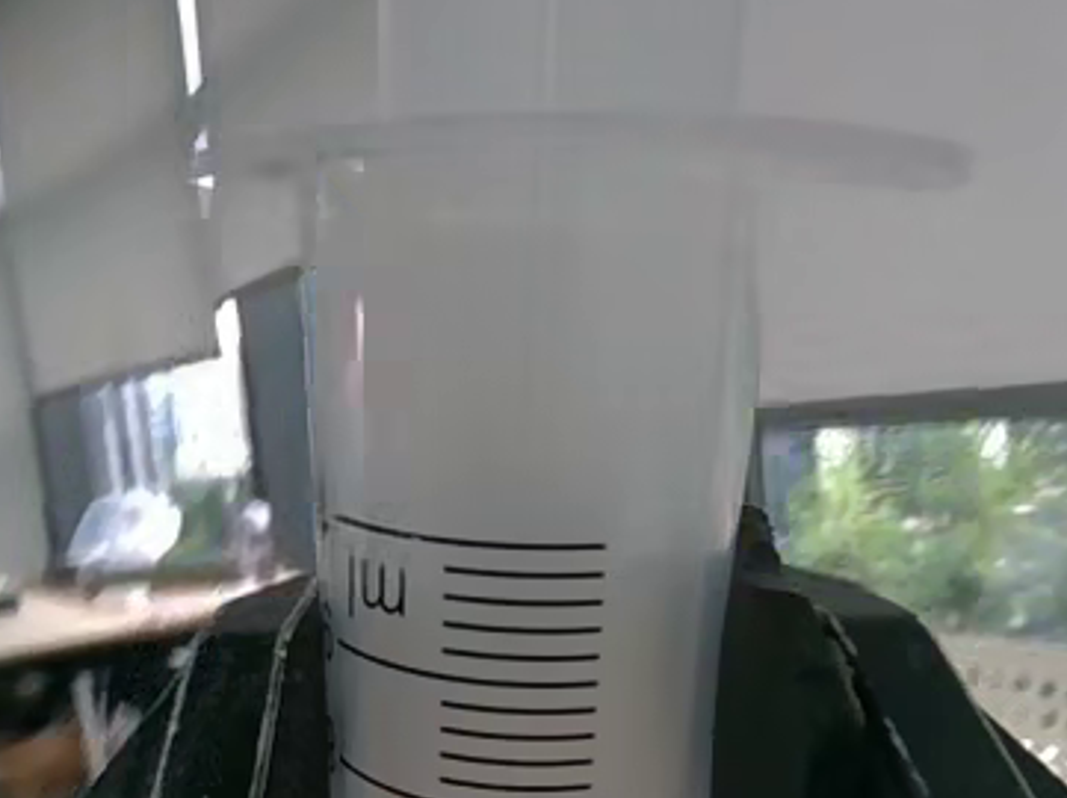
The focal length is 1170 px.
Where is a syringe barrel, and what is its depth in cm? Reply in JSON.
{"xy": [533, 311], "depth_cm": 7.7}
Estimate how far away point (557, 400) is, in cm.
7.8
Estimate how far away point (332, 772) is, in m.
0.09
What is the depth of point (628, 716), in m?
0.08
